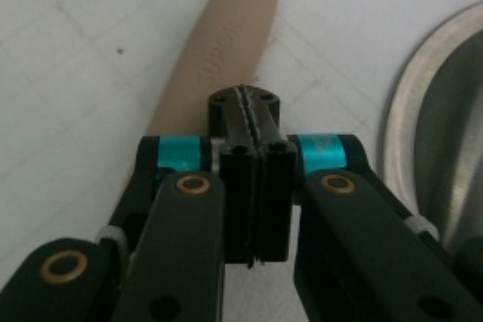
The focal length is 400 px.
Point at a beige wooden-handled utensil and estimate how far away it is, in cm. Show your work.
Location: (216, 64)
Edge pixels: (189, 38), (255, 71)
Apparent size = sqrt((255 - 189)^2 + (71 - 38)^2) = 74 px
Physical size ≈ 1.9 cm
Distance = focal length * physical size / apparent size = 400 * 1.9 / 74 = 10.3 cm
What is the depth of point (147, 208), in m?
0.07
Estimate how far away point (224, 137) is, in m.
0.08
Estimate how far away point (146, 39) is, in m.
0.13
